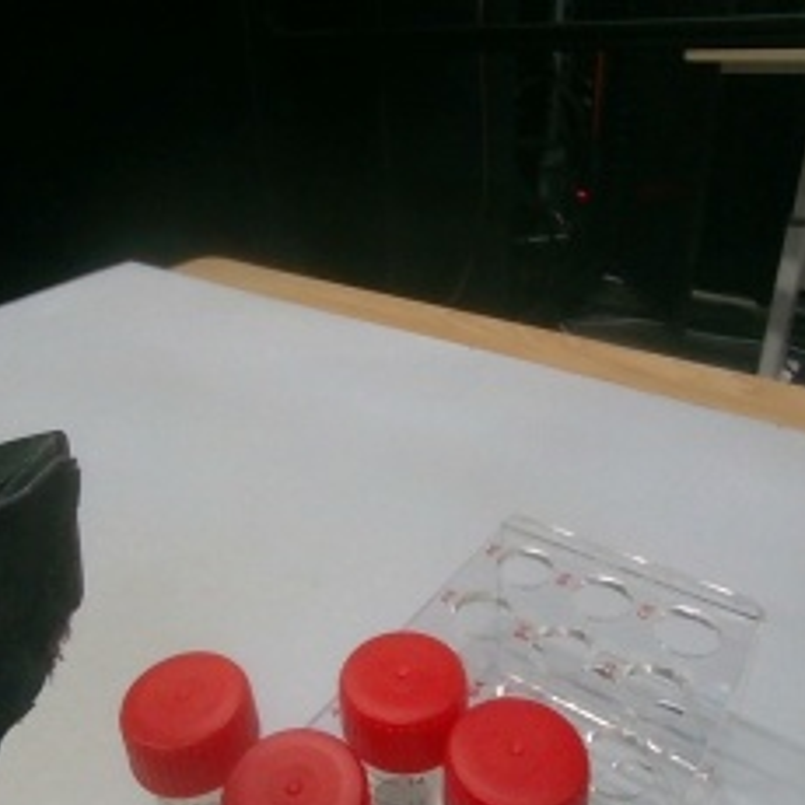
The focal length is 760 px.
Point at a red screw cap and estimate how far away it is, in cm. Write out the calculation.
Location: (516, 775)
Edges: (446, 768), (589, 768)
Size in the image = 589 − 446 = 143 px
Physical size ≈ 2.0 cm
Depth = focal length × physical size ÷ size in the image = 760 × 2.0 ÷ 143 = 10.6 cm
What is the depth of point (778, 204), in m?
1.93
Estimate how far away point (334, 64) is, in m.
1.57
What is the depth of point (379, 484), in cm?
39.4
